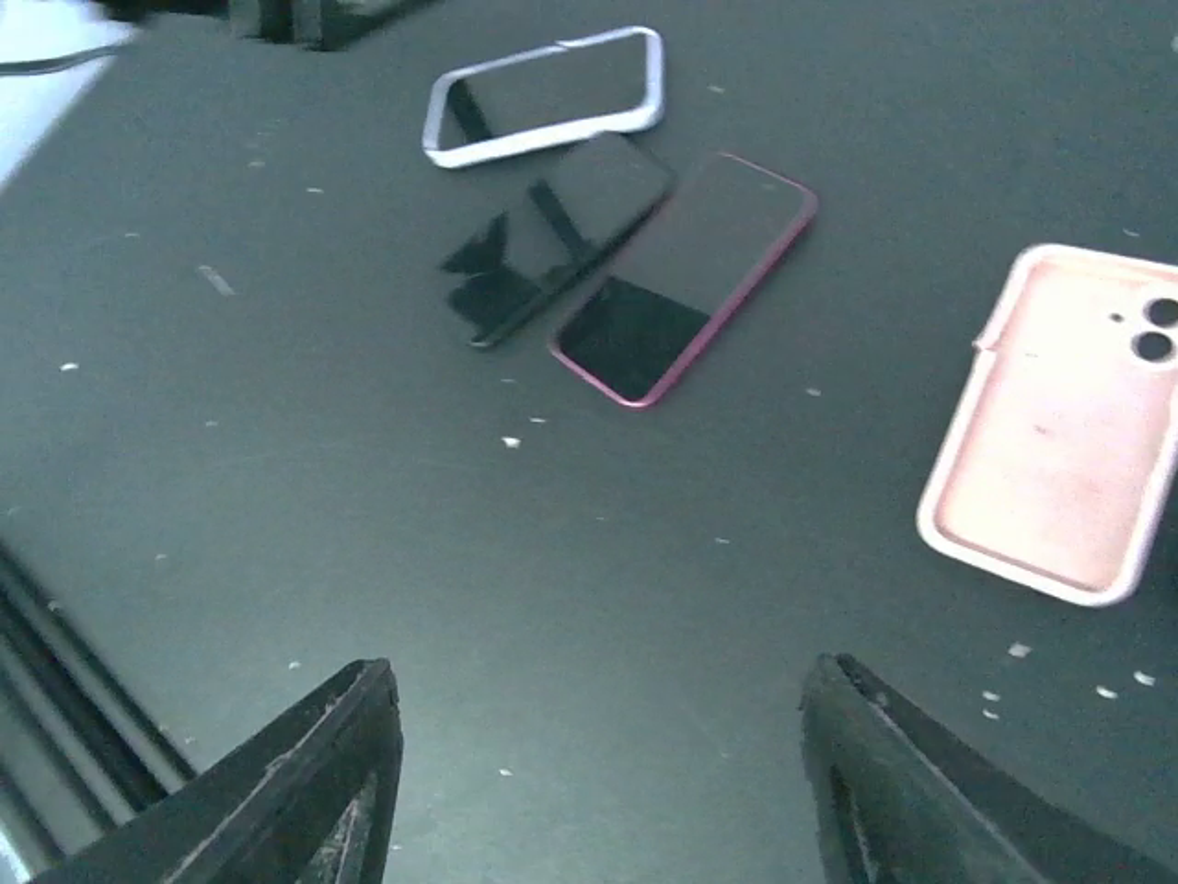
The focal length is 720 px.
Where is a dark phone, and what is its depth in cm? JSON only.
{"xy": [575, 216], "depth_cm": 41.3}
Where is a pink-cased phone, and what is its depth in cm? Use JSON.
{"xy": [1050, 483], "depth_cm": 29.3}
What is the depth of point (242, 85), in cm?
58.4
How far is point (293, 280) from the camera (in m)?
0.48
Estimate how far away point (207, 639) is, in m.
0.40
